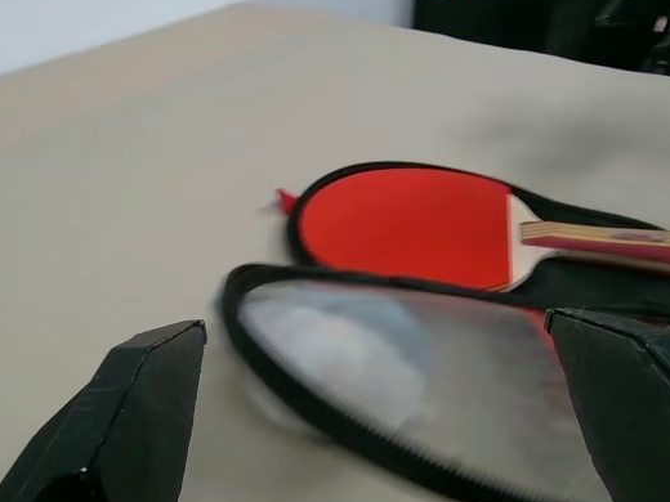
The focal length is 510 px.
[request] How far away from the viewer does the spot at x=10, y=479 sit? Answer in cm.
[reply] Close to 5.6 cm.
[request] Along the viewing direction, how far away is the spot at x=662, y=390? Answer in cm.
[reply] 6.8 cm or so.
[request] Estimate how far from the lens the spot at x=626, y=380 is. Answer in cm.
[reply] Approximately 7.7 cm.
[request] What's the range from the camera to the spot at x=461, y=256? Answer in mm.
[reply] It's about 317 mm away.
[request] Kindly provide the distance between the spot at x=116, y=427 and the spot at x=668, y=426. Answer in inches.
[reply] ~2.8 in
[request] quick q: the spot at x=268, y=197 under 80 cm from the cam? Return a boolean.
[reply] true
